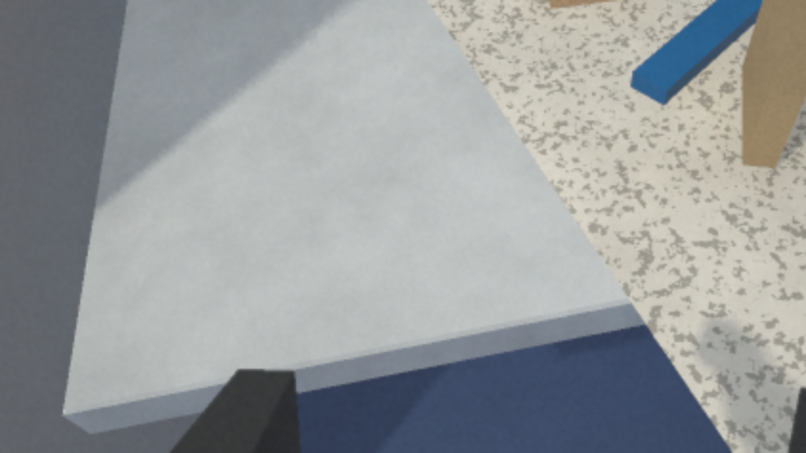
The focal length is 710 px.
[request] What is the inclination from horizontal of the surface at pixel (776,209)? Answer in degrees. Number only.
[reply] 0
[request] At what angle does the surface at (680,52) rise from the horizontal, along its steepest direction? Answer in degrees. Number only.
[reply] 0
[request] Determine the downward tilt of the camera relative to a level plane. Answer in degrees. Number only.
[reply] 53
